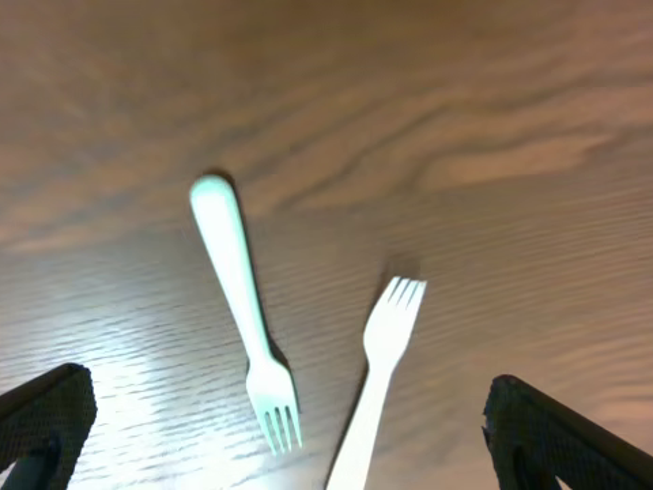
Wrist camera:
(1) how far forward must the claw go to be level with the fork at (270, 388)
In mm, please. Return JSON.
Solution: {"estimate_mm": 124}
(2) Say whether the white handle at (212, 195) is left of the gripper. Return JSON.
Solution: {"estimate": true}
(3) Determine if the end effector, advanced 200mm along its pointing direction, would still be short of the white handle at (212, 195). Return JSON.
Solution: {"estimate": false}
